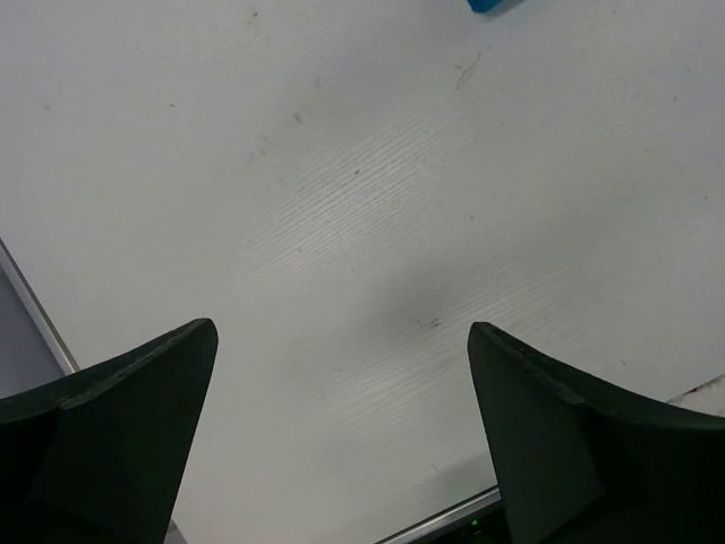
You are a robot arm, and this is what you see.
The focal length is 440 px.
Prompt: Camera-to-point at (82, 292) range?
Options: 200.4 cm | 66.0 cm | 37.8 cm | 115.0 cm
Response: 37.8 cm

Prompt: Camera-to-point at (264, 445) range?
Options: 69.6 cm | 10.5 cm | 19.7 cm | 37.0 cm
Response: 37.0 cm

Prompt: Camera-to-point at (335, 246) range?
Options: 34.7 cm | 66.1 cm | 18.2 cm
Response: 34.7 cm

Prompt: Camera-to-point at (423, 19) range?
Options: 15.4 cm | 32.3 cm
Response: 32.3 cm

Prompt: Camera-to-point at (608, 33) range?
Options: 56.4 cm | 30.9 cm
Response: 30.9 cm

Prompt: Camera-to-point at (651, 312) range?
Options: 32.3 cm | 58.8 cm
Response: 32.3 cm

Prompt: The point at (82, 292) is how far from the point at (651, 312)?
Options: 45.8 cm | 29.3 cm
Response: 45.8 cm

